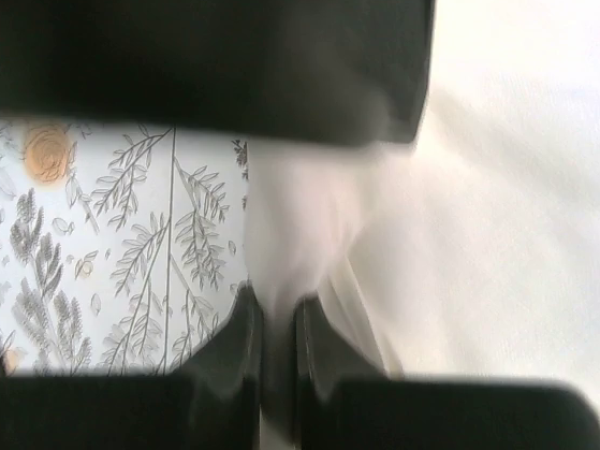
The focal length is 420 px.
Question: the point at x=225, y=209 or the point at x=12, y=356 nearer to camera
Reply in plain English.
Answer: The point at x=225, y=209.

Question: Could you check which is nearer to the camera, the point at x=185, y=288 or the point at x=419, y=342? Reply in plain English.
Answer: That would be the point at x=419, y=342.

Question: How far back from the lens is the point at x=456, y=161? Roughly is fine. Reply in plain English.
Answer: That's 14 cm.

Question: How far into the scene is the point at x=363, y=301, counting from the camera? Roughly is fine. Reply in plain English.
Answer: About 15 cm.

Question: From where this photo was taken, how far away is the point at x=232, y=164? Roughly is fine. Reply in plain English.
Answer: Looks like 16 cm.

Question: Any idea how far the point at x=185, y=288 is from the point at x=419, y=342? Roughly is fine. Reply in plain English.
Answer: The distance is about 9 cm.

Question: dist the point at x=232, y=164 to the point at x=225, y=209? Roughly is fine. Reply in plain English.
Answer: Roughly 2 cm.

